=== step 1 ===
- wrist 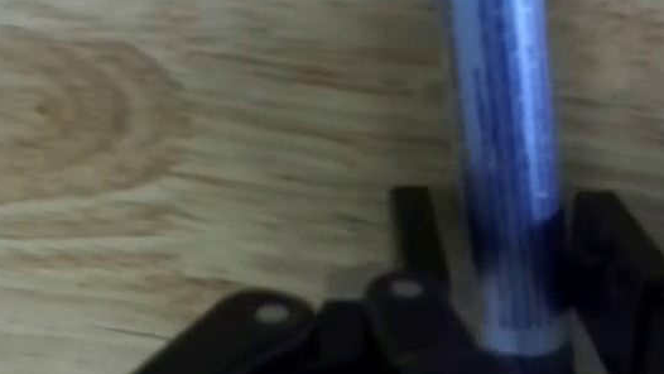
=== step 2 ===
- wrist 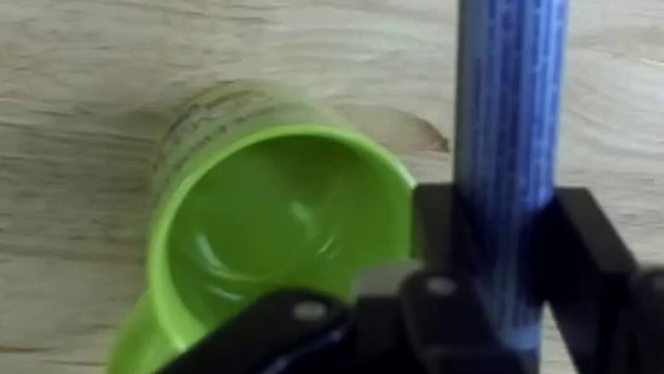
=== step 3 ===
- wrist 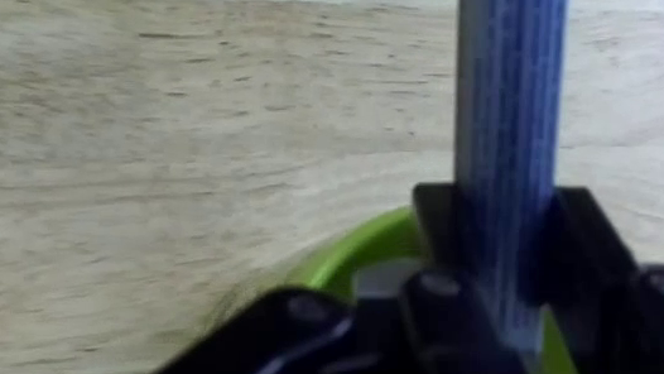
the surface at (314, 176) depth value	0.29 m.
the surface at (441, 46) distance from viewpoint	0.31 m.
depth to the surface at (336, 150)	0.29 m.
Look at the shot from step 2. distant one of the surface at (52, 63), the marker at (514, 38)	The surface at (52, 63).
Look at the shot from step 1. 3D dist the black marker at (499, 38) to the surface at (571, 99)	0.03 m.
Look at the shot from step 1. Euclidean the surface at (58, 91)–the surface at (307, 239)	0.06 m.
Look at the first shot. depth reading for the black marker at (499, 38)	0.15 m.
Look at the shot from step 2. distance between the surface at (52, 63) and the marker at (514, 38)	0.23 m.
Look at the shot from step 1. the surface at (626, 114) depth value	0.17 m.
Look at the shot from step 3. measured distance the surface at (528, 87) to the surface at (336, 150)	0.14 m.
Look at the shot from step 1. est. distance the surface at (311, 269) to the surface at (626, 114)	0.07 m.
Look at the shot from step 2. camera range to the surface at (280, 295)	0.12 m.
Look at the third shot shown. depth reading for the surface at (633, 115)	0.33 m.
